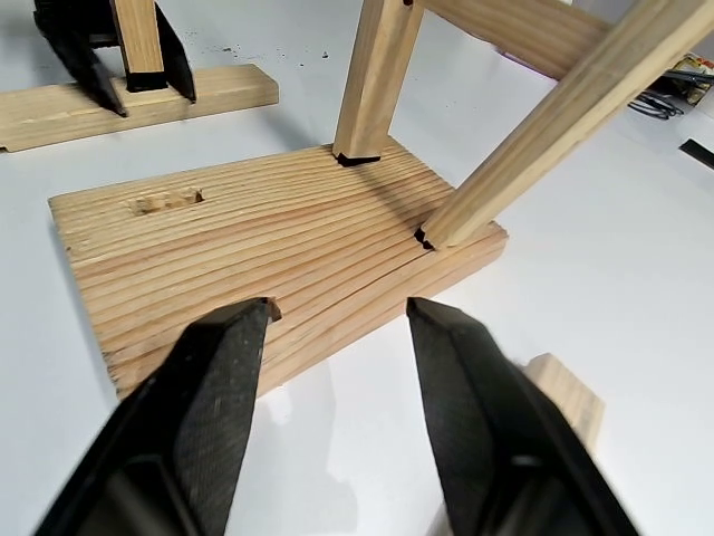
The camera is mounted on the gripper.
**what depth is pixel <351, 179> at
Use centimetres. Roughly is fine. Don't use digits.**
Twenty-two centimetres

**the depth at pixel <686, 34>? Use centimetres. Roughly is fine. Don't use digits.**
Eleven centimetres

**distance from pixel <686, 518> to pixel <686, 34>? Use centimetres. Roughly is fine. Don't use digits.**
Twenty centimetres

